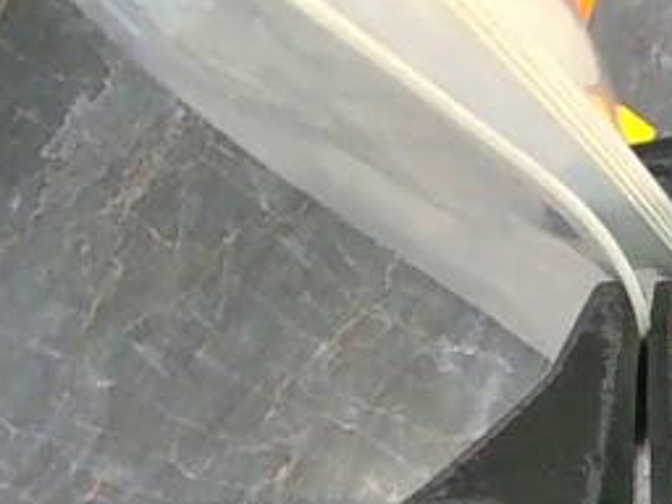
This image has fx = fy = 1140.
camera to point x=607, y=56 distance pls roughly 0.375 metres
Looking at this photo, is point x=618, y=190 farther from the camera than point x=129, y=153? no
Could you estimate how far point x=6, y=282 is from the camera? roughly 0.322 metres
